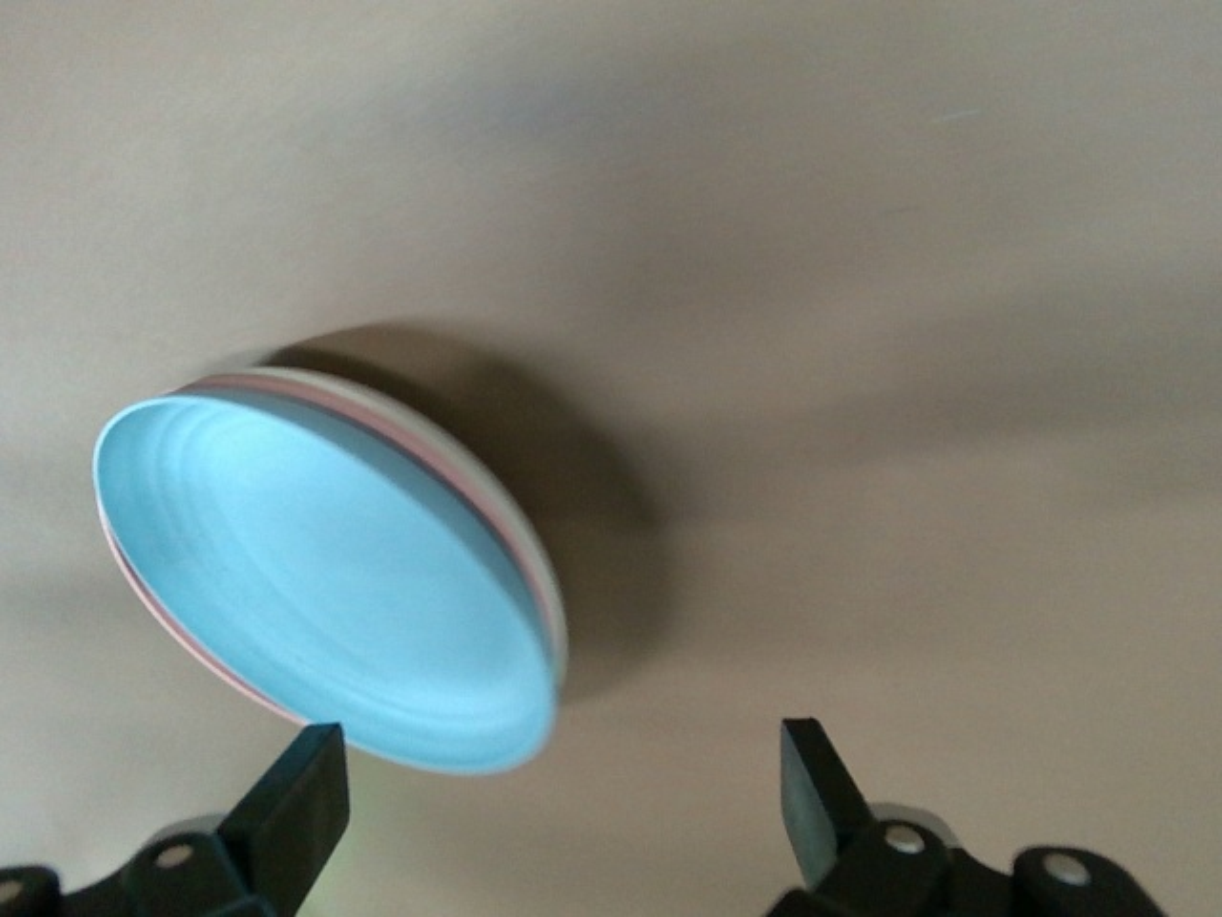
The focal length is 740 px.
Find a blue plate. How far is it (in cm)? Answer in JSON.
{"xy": [319, 568], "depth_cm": 31.9}
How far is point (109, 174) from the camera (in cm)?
26.4
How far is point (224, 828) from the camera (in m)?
0.114
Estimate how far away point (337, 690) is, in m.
0.348
